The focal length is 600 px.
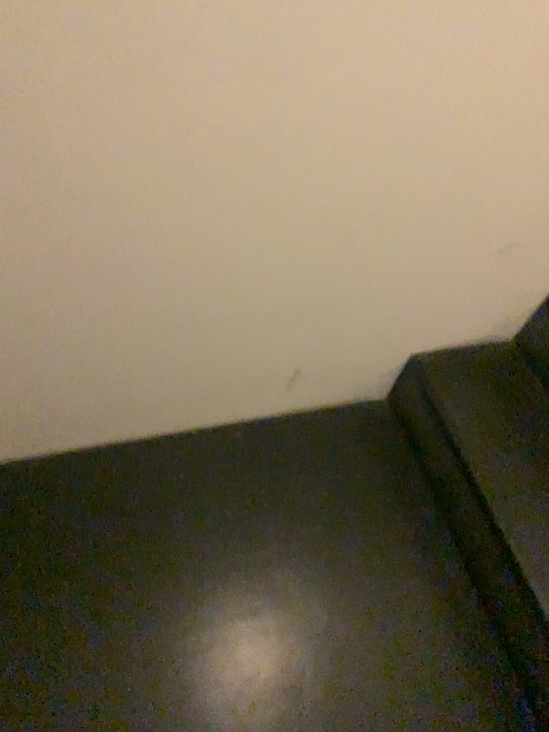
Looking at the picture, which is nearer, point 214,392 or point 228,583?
point 228,583

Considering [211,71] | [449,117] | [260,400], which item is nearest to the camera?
[211,71]

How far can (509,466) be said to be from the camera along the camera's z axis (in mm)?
1189

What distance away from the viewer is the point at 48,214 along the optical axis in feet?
2.52

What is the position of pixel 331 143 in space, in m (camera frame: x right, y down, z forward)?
(0.08, -0.29, 0.80)

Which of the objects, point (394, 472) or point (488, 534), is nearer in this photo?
point (488, 534)

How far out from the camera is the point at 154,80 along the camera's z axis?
660 millimetres

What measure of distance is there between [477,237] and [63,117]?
709 millimetres

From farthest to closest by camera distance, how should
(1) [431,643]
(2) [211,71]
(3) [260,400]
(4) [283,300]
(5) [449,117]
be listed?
(3) [260,400]
(1) [431,643]
(4) [283,300]
(5) [449,117]
(2) [211,71]

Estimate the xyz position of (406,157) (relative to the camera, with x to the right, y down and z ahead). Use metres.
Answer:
(0.19, -0.29, 0.86)

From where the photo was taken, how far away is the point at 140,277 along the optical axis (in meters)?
0.91

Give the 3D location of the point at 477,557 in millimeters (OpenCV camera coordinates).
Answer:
(399, 390, 1175)

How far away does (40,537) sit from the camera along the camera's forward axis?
1144 millimetres

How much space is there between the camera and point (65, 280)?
866mm

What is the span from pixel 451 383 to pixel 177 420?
603 millimetres

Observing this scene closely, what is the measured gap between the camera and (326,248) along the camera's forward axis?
974 millimetres

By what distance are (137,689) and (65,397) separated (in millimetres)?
520

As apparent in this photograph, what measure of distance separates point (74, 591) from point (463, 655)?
0.74m

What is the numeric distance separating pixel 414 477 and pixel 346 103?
88 centimetres

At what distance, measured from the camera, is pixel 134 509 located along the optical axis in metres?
1.21

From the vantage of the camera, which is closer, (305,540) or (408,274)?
(408,274)

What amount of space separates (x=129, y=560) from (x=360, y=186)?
802 mm

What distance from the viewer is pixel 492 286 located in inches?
47.0
